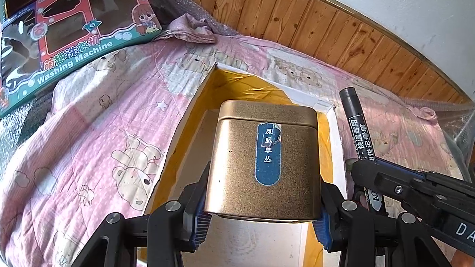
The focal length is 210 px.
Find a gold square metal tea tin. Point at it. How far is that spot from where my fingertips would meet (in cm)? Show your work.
Where the fingertips would meet: pixel (260, 166), depth ≈ 13.1 cm
Gold square metal tea tin: pixel (265, 154), depth ≈ 8.1 cm
Ahead = object depth − fingertip depth = 8.1 − 13.1 = -5.0 cm
Right of the fingertips ≈ 0.2 cm
Down from the fingertips ≈ -1.8 cm
Total distance = √(ahead² + right² + down²) = √((-5.0)² + 0.2² + (-1.8)²) = 5.3 cm
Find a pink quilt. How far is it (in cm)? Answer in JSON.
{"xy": [95, 157], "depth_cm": 26.7}
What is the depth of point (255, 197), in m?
0.07
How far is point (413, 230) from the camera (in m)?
0.05
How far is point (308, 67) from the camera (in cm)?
66.2
